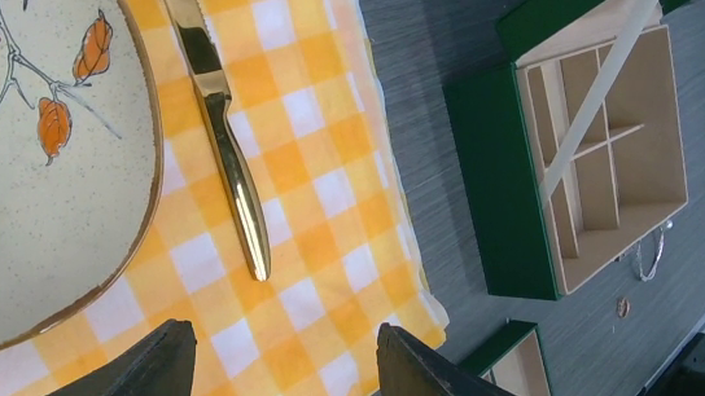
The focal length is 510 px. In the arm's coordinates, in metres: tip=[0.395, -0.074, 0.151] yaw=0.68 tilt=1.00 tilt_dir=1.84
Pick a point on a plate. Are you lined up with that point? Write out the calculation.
Plate: pixel (22, 131)
Spot straight below the gripper: (153, 306)
Error right in the picture: about -0.060 m
Error up in the picture: about 0.079 m
Picture right, in the arm's axes = (cos(yaw), sin(yaw)) = (cos(0.68), sin(0.68)) = (0.778, 0.629)
Picture up, in the arm's axes = (-sin(yaw), cos(yaw)) = (-0.629, 0.778)
Move = error right * picture right + error up * picture up = -0.060 * (0.778, 0.629) + 0.079 * (-0.629, 0.778) = (-0.096, 0.024) m
Target = tip + move = (0.395, -0.074) + (-0.096, 0.024) = (0.299, -0.050) m
Distance to move = sqrt((-0.096)^2 + 0.024^2) = 0.099 m
Lined up (within 0.02 m)? 0.099 >= 0.02, so no
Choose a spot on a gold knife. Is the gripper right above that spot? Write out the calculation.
Gold knife: pixel (204, 62)
Spot straight below the gripper: (153, 306)
Error right in the picture: about 0.026 m
Error up in the picture: about 0.129 m
Picture right, in the arm's axes = (cos(yaw), sin(yaw)) = (cos(0.68), sin(0.68)) = (0.778, 0.629)
Picture up, in the arm's axes = (-sin(yaw), cos(yaw)) = (-0.629, 0.778)
Move = error right * picture right + error up * picture up = 0.026 * (0.778, 0.629) + 0.129 * (-0.629, 0.778) = (-0.061, 0.117) m
Target = tip + move = (0.395, -0.074) + (-0.061, 0.117) = (0.334, 0.043) m
Distance to move = sqrt((-0.061)^2 + 0.117^2) = 0.132 m
Lined up (within 0.02 m)? 0.132 >= 0.02, so no
